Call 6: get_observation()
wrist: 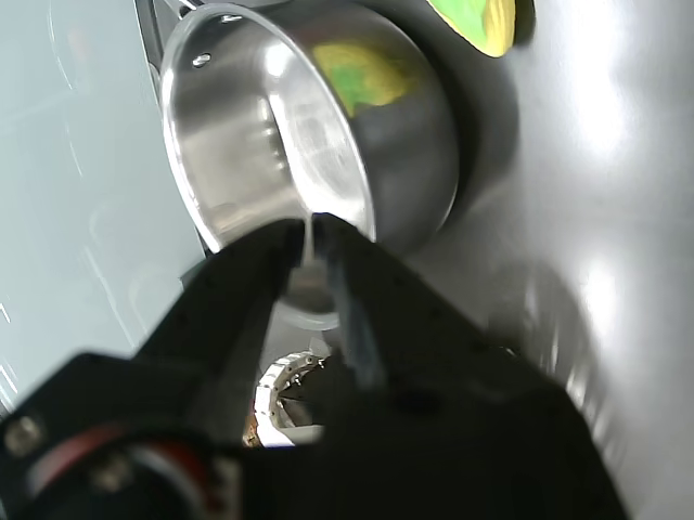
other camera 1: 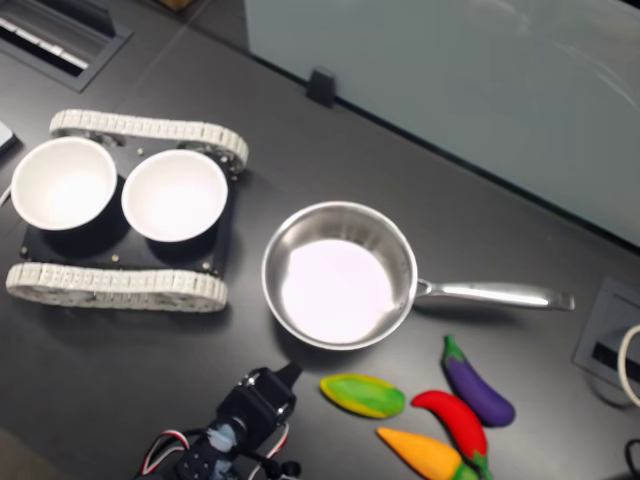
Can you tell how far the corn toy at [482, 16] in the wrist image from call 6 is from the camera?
About 18.1 centimetres from the camera.

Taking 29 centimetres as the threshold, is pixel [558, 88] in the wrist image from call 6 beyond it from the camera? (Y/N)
N.

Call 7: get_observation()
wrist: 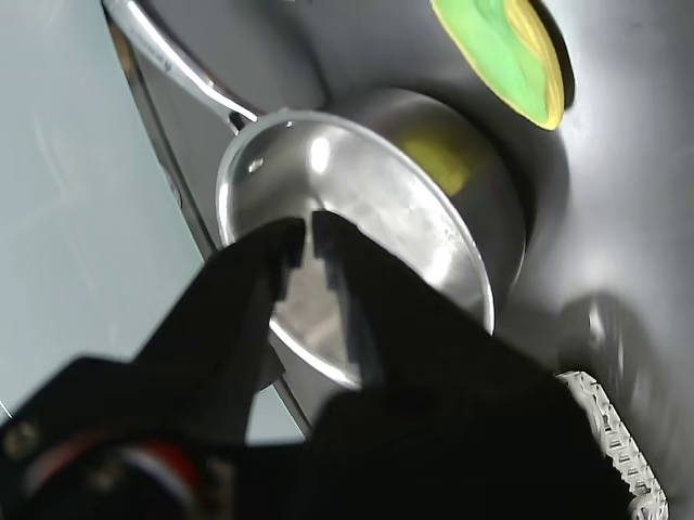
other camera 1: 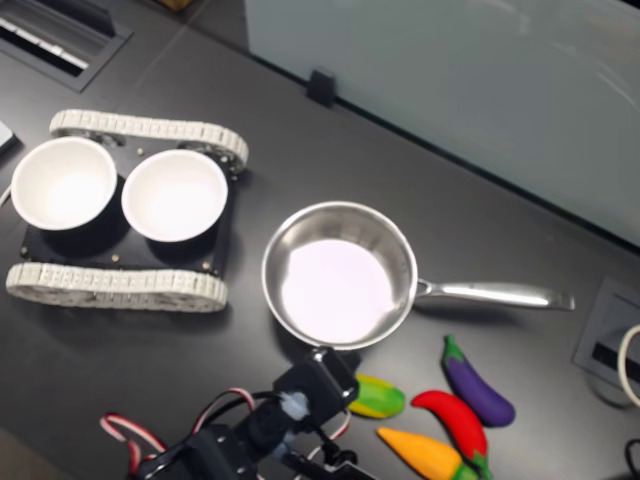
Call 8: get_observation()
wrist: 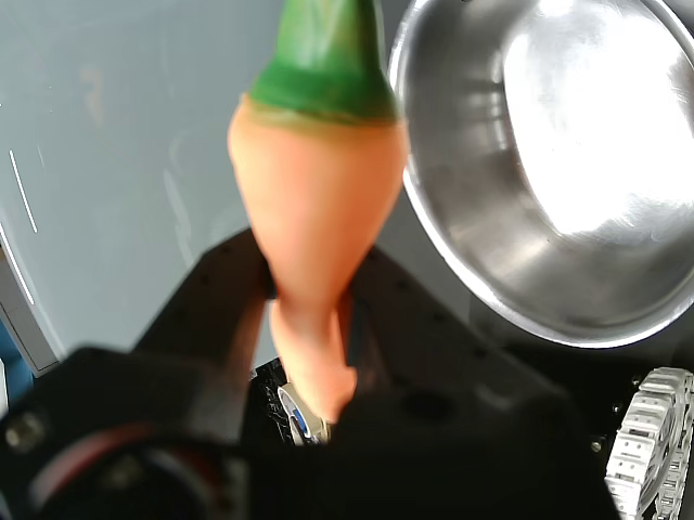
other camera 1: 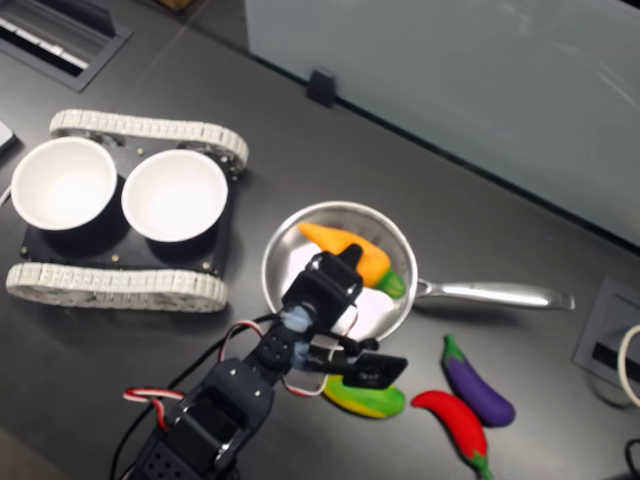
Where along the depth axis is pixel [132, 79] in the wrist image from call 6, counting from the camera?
50.2 centimetres, roughly.

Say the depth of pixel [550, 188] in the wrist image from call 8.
I'd estimate 30.6 centimetres.

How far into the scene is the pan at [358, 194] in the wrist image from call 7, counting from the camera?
The depth is 38.0 centimetres.

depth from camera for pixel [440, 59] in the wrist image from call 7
Looks like 27.5 centimetres.

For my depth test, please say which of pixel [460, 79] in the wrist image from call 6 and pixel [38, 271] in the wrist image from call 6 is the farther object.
The farther one is pixel [38, 271] in the wrist image from call 6.

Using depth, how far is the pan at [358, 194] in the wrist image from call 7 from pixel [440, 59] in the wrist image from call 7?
Roughly 13.9 centimetres.

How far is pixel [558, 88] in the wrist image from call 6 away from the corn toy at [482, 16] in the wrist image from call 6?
Straight line: 5.7 centimetres.

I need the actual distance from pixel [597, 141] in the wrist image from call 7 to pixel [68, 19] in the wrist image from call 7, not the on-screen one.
That's roughly 58.9 centimetres.

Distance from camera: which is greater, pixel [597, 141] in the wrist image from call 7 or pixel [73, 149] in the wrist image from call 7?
Pixel [73, 149] in the wrist image from call 7 lies farther out.

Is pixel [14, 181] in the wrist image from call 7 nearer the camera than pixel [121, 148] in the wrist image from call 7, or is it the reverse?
Pixel [14, 181] in the wrist image from call 7, it seems.

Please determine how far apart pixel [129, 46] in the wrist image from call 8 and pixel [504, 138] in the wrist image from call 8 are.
Somewhere around 35.5 centimetres.

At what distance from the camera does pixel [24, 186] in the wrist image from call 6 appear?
About 46.6 centimetres from the camera.

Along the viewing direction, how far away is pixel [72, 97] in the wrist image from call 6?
Depth: 47.0 centimetres.

